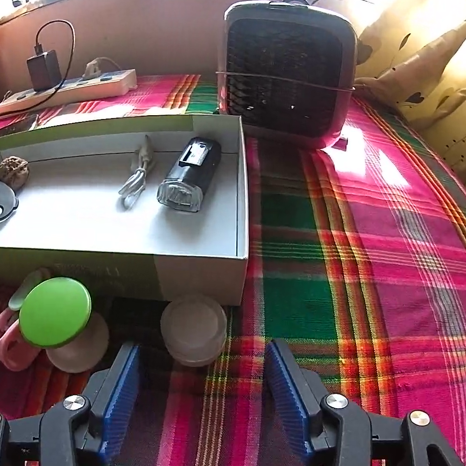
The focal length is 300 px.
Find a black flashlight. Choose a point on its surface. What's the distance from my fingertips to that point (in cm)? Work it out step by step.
Where the fingertips would meet: pixel (204, 352), depth ≈ 12.9 cm
Black flashlight: pixel (188, 175), depth ≈ 17.2 cm
Ahead = object depth - fingertip depth = 17.2 - 12.9 = 4.3 cm
Right of the fingertips ≈ -0.9 cm
Down from the fingertips ≈ -9.4 cm
Distance = sqrt(ahead^2 + right^2 + down^2) = sqrt(4.3^2 + (-0.9)^2 + (-9.4)^2) = 10.4 cm
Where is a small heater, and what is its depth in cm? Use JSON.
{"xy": [288, 75], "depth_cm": 18.7}
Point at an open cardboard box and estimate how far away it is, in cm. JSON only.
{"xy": [195, 280], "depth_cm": 12.4}
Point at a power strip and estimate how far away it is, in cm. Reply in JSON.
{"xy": [68, 89], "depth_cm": 34.6}
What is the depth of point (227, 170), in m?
0.208
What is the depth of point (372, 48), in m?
0.314
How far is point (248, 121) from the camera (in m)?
0.229
